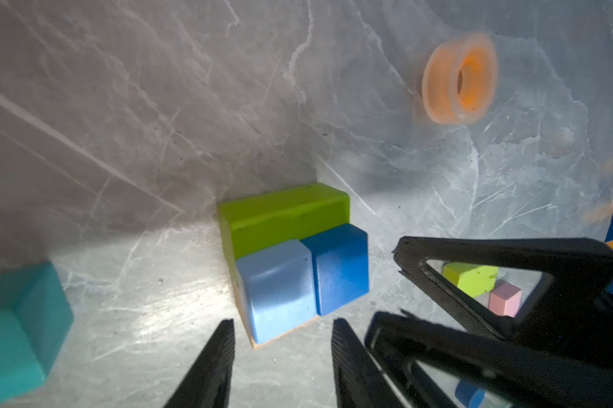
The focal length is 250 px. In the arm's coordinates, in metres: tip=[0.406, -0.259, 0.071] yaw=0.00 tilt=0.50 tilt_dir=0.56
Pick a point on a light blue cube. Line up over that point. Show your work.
Light blue cube: pixel (275, 288)
Going straight down, the gripper lands at: (272, 319)
Offset right in the image: about 0.002 m
Offset up in the image: about 0.012 m
Image right, in the arm's axes = (cos(yaw), sin(yaw)) = (cos(0.00), sin(0.00)) = (1.000, 0.000)
Image up, in the arm's axes = (-sin(yaw), cos(yaw)) = (0.000, 1.000)
Move = offset right * image right + offset up * image up = 0.002 * (1.000, 0.000) + 0.012 * (0.000, 1.000) = (0.002, 0.012) m
Target = tip + move = (0.406, -0.259) + (0.002, 0.012) = (0.408, -0.247) m
Length of the move = sqrt(0.002^2 + 0.012^2) = 0.012 m
Lined up before the move (within 0.02 m)? 0.012 < 0.02, so yes
